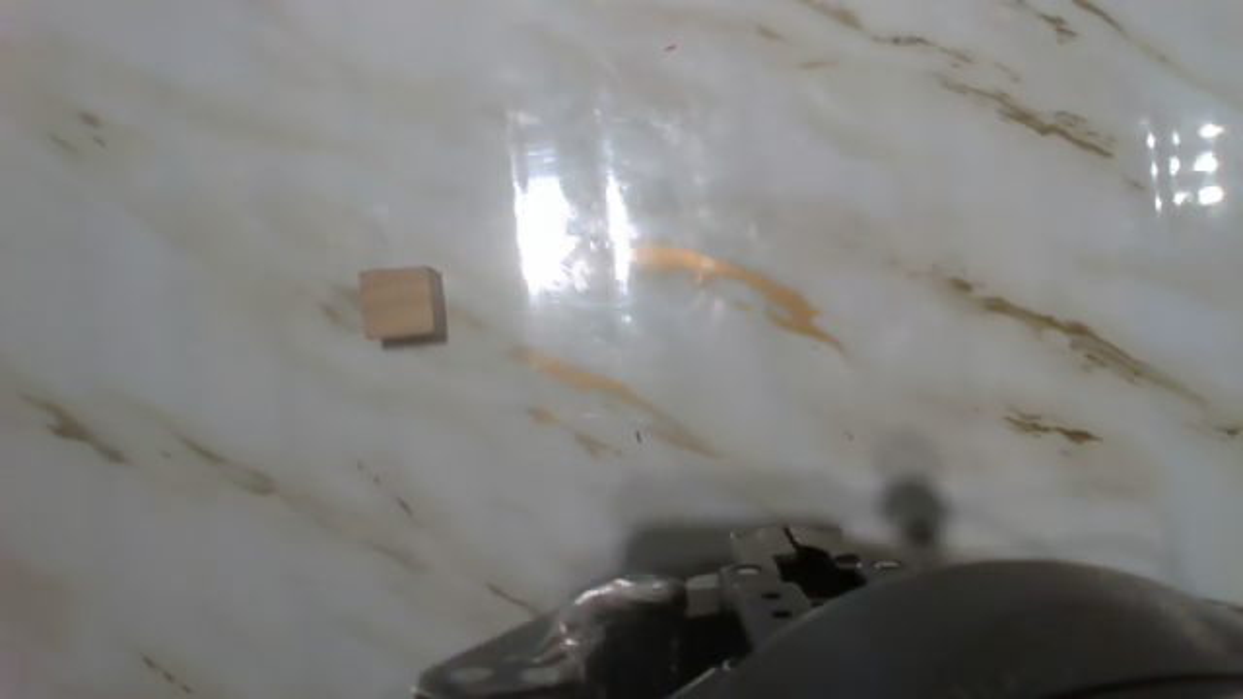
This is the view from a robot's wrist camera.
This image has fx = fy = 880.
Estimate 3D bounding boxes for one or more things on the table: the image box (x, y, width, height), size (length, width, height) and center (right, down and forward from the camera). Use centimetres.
1. wooden cube: [359, 266, 88, 78]; [3.2, 3.1, 2.9]; [-9.7, -1.9, 40.0] cm

